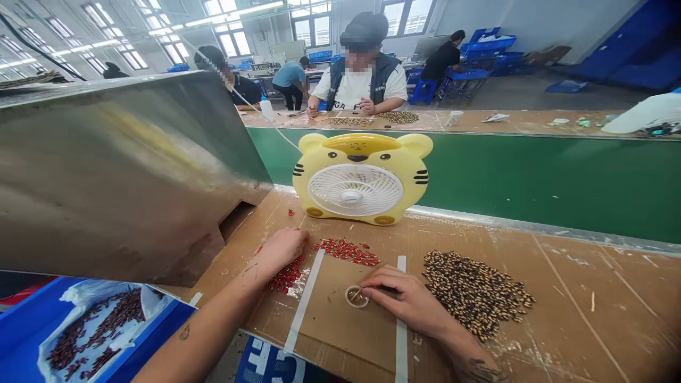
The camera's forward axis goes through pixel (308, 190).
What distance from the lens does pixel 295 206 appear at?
49.9 cm

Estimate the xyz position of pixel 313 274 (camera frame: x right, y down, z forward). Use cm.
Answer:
(1.1, 23.3, 34.9)

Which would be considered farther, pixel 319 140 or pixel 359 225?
pixel 359 225

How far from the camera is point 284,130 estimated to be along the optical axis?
3.583 feet

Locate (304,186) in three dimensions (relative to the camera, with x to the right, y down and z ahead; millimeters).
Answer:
(-7, -11, 352)

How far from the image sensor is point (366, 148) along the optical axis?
0.251 meters

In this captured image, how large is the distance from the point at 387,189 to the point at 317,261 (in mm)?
253

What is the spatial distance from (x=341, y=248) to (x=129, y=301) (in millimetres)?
745

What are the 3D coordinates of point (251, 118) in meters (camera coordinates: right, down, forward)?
(-0.418, -0.701, 1.225)

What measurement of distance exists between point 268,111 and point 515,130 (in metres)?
1.277

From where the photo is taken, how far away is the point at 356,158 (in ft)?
0.886

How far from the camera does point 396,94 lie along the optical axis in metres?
1.055

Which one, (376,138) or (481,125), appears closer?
(376,138)

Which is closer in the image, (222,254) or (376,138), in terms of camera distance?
(376,138)

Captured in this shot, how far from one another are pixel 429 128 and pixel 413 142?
81.5 cm

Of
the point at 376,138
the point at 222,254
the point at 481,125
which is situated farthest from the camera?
the point at 481,125

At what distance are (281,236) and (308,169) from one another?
179mm

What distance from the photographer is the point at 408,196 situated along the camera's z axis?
31.6 cm

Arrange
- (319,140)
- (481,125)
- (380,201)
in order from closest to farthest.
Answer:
(319,140)
(380,201)
(481,125)

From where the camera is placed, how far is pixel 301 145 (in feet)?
0.957

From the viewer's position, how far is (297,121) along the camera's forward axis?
1.089 m

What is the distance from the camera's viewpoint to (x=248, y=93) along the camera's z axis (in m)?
1.443

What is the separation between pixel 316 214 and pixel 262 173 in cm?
22.7
